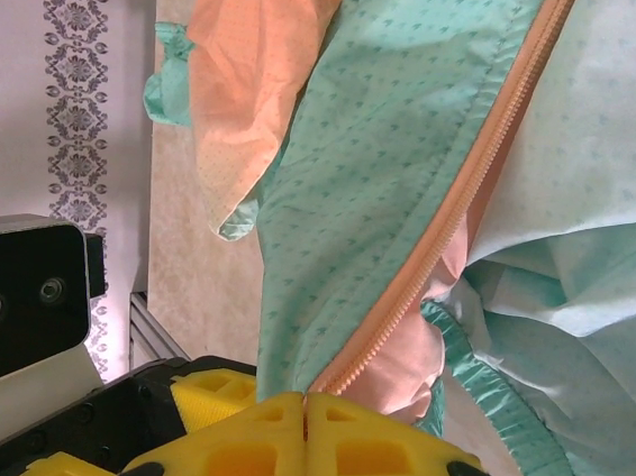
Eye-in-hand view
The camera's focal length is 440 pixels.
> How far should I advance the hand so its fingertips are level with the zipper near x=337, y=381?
Around 0.9 centimetres forward.
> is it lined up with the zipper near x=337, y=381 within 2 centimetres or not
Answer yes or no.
Yes
